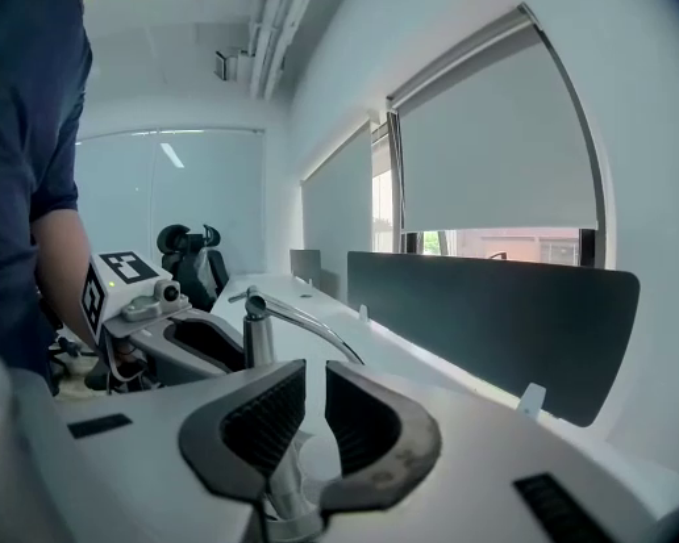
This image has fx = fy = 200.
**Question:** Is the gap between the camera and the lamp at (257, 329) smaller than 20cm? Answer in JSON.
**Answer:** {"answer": true}

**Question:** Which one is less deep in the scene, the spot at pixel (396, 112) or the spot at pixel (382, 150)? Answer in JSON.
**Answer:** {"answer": "spot at pixel (396, 112)"}

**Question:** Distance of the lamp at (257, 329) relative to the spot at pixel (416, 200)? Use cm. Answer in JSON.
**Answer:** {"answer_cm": 83.6}

